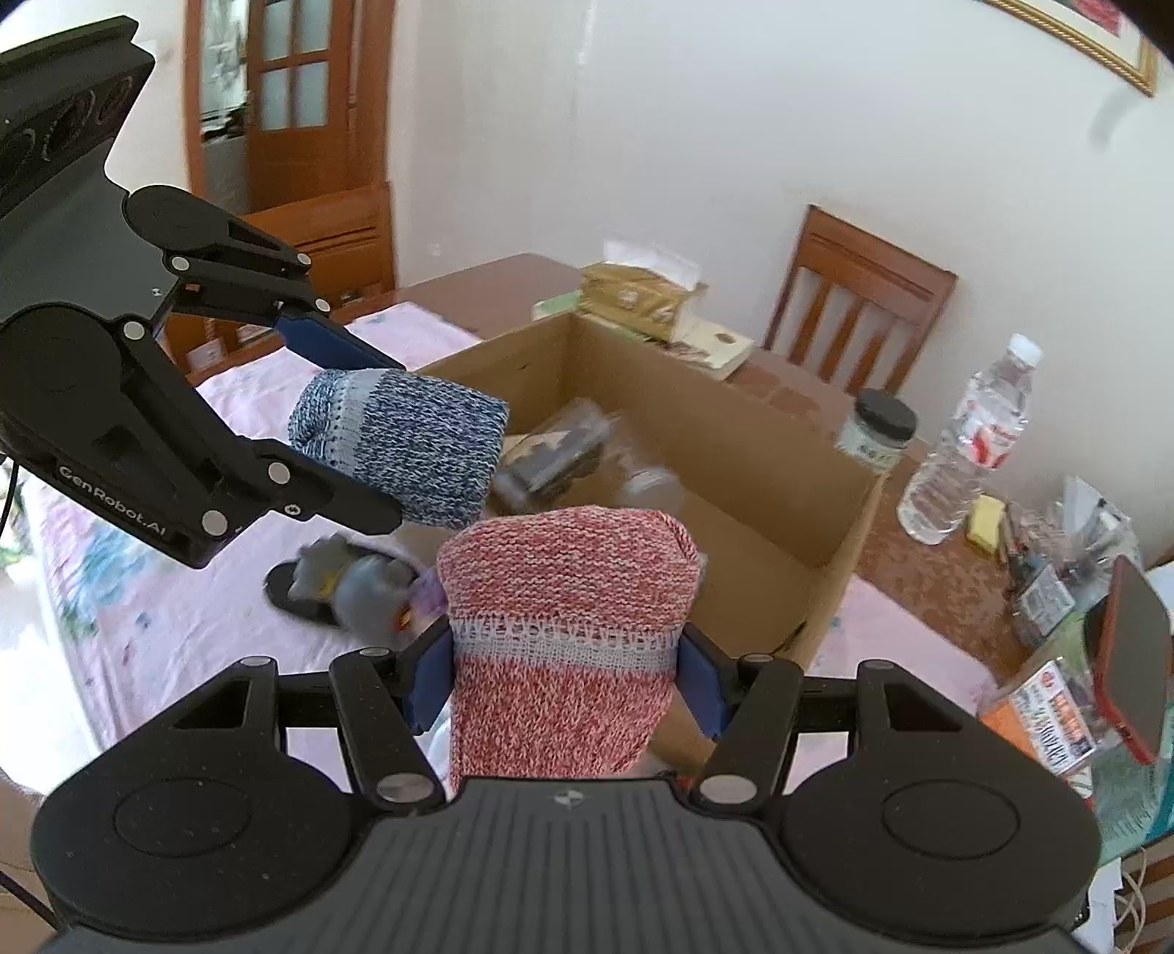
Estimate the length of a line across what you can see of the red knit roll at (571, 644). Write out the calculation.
Real size ~ 5.2 cm
Endpoints: (455, 652), (679, 638)
Size in the image = sqrt((679 - 455)**2 + (652 - 638)**2) = 224 px
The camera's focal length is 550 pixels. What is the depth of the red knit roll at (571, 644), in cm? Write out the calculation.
Distance from the camera = focal length * real size / size in the image = 550 * 5.2 / 224 = 12.8 cm
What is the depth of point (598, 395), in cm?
47.0
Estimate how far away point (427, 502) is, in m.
0.170
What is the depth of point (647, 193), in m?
1.327
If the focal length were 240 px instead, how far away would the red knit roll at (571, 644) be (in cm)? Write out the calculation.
Distance from the camera = focal length * real size / size in the image = 240 * 5.2 / 224 = 5.6 cm
